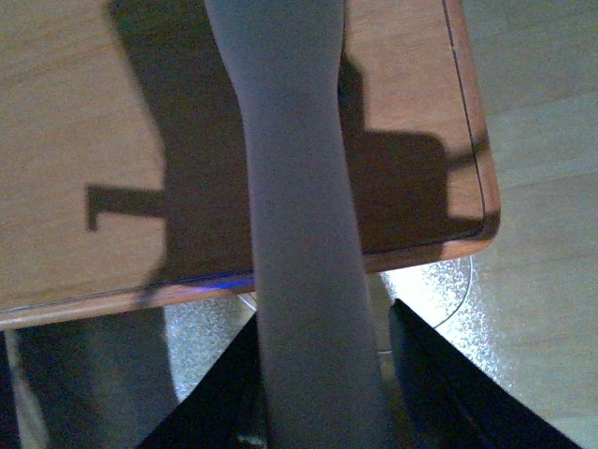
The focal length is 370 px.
From the viewpoint of this photo, point (319, 201) is 8.0cm away.
Comparing point (289, 212) and point (161, 209), the smaller distance from the camera belongs to point (289, 212).
The pale handle at pixel (300, 234) appears at a camera distance of 7.9cm.
Point (479, 271) sits 61.6cm from the camera.
Looking at point (85, 47) and point (560, 274), the camera sits closer to point (85, 47).
